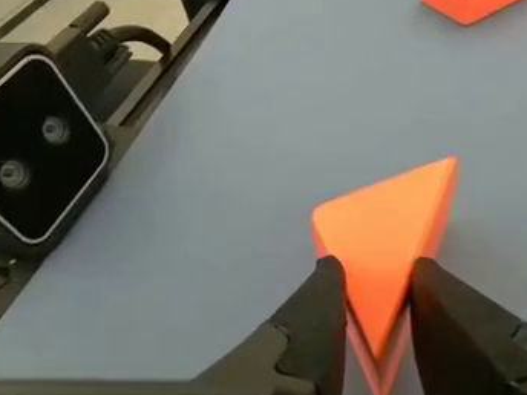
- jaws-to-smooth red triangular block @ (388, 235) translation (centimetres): 0 right / 1 up / 0 forward
